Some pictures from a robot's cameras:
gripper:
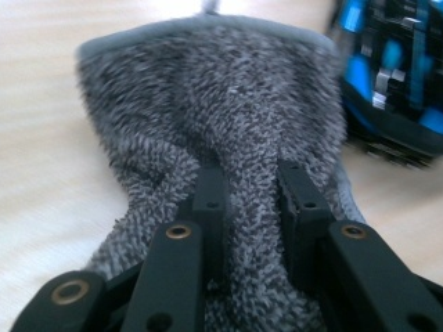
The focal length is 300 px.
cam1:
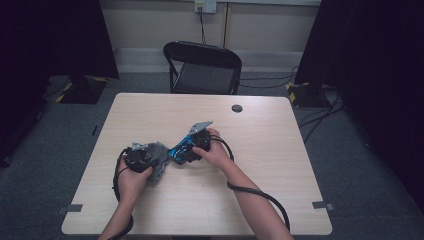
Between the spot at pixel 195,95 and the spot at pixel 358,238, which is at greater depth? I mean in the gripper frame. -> The spot at pixel 195,95 is the more distant one.
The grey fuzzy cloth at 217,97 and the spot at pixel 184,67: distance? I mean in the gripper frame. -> Estimated: 1.3 cm.
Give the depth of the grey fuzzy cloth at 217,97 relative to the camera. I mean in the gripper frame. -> About 8.8 cm from the camera.
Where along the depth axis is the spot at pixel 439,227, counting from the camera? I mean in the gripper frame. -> Somewhere near 13.1 cm.
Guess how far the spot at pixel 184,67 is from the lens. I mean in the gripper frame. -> The depth is 8.9 cm.
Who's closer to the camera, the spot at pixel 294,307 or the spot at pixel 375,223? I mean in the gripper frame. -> The nearer one is the spot at pixel 294,307.
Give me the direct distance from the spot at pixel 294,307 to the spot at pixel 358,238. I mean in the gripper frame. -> Around 2.4 cm.
